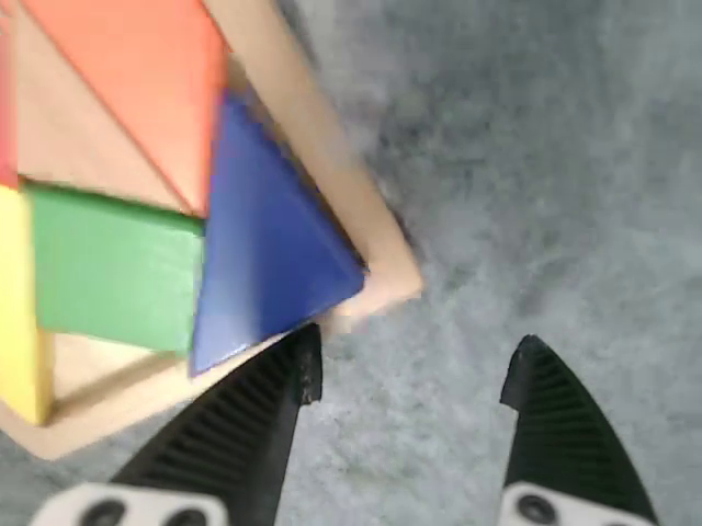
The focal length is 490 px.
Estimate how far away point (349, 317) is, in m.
0.120
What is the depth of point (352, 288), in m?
0.109
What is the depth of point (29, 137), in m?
0.098
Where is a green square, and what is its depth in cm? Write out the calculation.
Position in the image: (117, 262)
Opposite edges: (36, 256), (197, 286)
Size in the image = √((197 − 36)² + (286 − 256)²) = 164 px
True size ≈ 3.5 cm
Distance = focal length × true size ÷ size in the image = 490 × 3.5 ÷ 164 = 10.5 cm
